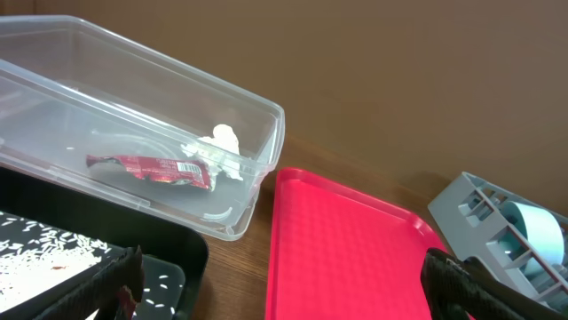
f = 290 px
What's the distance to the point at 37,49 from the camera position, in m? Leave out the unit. 0.359
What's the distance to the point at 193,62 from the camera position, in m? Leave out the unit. 0.578
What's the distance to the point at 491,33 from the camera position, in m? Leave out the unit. 0.502
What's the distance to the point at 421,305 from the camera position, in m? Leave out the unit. 0.358
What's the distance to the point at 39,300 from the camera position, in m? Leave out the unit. 0.062
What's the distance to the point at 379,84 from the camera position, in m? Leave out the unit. 0.562
